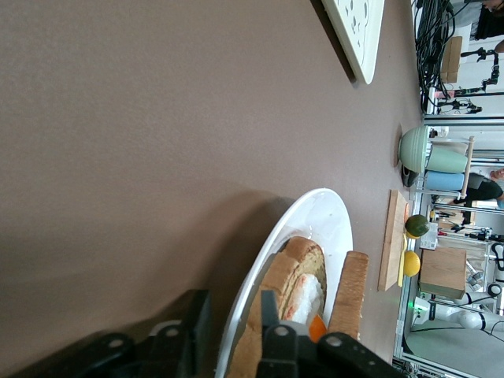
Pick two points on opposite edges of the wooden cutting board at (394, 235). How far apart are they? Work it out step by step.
Real size ≈ 23.8 cm
Edges: (387, 289), (400, 193)
Apparent size = √((400 - 387)² + (289 - 193)²) = 97 px
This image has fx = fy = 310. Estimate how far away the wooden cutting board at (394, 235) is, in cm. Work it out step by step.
Distance = focal length · real size / apparent size = 310 · 23.8 / 97 = 76.1 cm
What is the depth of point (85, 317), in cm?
10.9
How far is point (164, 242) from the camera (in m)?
0.138
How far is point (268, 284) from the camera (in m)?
0.192
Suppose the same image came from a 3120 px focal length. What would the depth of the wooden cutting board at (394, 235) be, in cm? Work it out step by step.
Distance = focal length · real size / apparent size = 3120 · 23.8 / 97 = 765.5 cm
